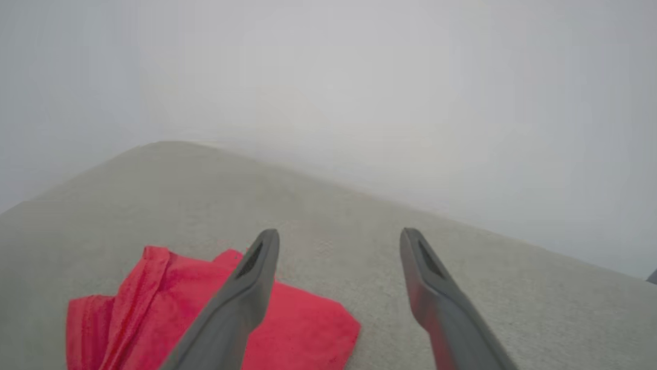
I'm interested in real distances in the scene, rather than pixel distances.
How much distance lies between the spot at (518,59) and the spot at (29,343), point to point?

25.5 in

Depth to the spot at (77,187), please.

20.8 in

the spot at (29,343) or the spot at (518,59) nearer to camera

The spot at (29,343)

The spot at (456,74) vs the spot at (609,350): how much deeper into the scene is the first?

6.9 in

